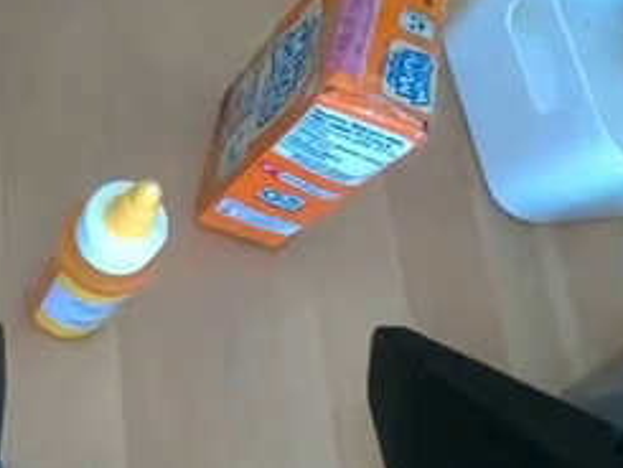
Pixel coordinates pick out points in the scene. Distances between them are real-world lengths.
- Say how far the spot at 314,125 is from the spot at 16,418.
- 15.8 centimeters
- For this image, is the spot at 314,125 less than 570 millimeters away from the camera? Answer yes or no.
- yes
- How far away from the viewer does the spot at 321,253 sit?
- 39.5 centimeters
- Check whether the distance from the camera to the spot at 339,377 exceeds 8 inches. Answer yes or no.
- yes
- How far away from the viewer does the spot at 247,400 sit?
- 35.3 centimeters
